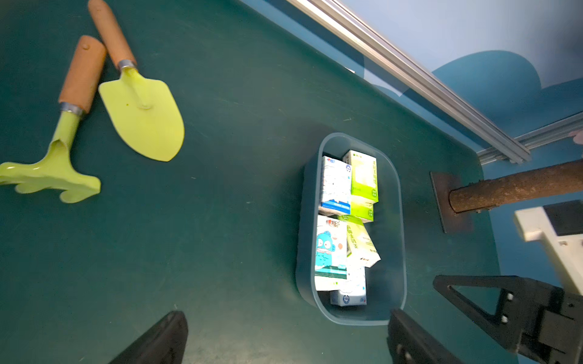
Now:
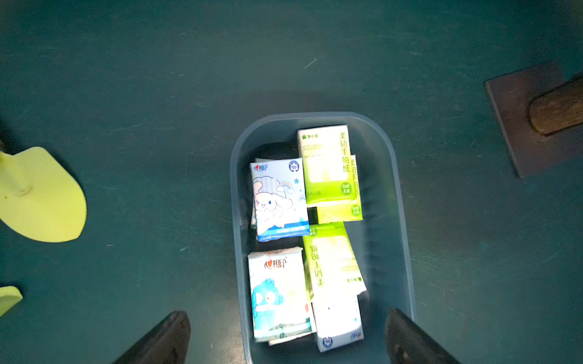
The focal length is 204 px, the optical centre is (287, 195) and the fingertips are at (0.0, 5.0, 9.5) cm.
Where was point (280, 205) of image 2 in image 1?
[338, 188]
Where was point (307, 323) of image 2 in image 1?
[345, 271]
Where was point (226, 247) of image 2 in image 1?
[280, 213]
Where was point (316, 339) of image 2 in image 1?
[338, 295]
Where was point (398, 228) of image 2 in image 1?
[398, 232]
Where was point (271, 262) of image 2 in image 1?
[330, 221]
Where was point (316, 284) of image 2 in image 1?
[353, 246]
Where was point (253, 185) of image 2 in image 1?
[324, 169]
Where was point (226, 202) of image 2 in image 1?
[286, 181]
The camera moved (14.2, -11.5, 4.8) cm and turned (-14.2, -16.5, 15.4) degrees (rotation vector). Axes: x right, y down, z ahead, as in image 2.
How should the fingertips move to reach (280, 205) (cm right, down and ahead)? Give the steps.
Match in image 1: (338, 188)
Lens distortion: small
Without the rotation = (338, 188) rotated by (14.2, 16.5, -15.4) degrees = (400, 107)
Disparity in x = 400 - 280 = 120 px
Pixels from centre = 400 - 287 = 113 px
Depth = (focal length × move right - pixels from centre × move ahead) / disparity = (204 × 14.2 - 113 × 4.8) / 120 = (2896.8 - 542.4) / 120 = 2354.4 / 120 = 19.6 cm
Right of the camera = (x - centre x) × depth / focal length = (280 - 287) × 19.6 / 204 = -0.7 cm
Down from the camera = (y - centre y) × depth / focal length = (205 - 195) × 19.6 / 204 = 1.0 cm
From the fingertips = (right, down, depth) - fingertips = (-0.7, 1.0, 19.6) - (0.0, 5.0, 9.5) = (-0.7, -4.0, 10.1) cm
Between the fingers? no
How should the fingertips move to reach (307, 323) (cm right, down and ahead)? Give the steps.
Match in image 1: (345, 271)
Lens distortion: small
Without the rotation = (345, 271) rotated by (14.2, 16.5, -15.4) degrees = (425, 197)
Disparity in y = 197 - 323 = -126 px
Pixels from centre = 197 - 195 = 2 px
Depth = (focal length × move down - pixels from centre × move ahead) / disparity = (204 × (-11.5) - 2 × 4.8) / (-126) = (-2346 - 9.6) / (-126) = -2355.6 / (-126) = 18.7 cm
Right of the camera ≈ 1.8 cm
Down from the camera ≈ 10.9 cm
From the fingertips = (right, down, depth) - fingertips = (1.8, 10.9, 18.7) - (0.0, 5.0, 9.5) = (1.8, 5.9, 9.2) cm
Between the fingers? no
